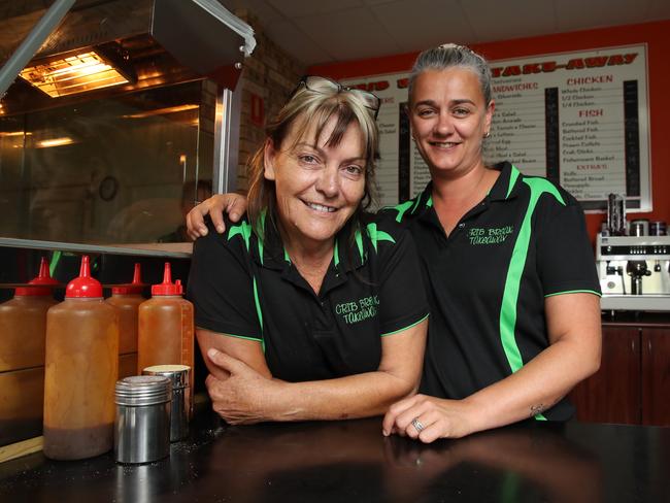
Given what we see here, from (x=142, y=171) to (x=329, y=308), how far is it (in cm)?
135

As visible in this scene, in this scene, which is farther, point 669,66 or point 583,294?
point 669,66

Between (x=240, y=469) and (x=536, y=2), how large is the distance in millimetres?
3449

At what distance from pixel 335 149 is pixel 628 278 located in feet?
8.61

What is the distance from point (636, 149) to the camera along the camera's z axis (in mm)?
3586

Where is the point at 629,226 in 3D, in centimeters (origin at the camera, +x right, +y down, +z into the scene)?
(172, -15, 327)

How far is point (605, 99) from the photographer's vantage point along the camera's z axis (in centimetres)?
367

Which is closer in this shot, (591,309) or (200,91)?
(591,309)

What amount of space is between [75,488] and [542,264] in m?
1.08

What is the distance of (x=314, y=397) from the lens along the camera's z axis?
3.42ft

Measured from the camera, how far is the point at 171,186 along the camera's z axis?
1.92m

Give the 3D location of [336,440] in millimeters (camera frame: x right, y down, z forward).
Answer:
(3, 309, 912)

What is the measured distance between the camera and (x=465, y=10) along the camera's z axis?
348cm

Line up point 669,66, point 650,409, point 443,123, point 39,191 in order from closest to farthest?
point 443,123 → point 39,191 → point 650,409 → point 669,66

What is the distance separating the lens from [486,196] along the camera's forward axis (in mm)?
1493

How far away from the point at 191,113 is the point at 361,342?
3.10 feet

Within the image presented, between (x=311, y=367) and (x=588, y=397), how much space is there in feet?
7.97

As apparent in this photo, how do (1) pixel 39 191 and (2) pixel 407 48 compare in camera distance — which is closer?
(1) pixel 39 191

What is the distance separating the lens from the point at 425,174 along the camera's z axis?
4117 millimetres

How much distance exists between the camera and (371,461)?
2.66 feet

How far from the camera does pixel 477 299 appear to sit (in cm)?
139

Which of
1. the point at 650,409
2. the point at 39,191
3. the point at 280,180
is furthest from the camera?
the point at 650,409

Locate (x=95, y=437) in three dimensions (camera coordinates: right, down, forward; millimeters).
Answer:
(-365, 283, 850)
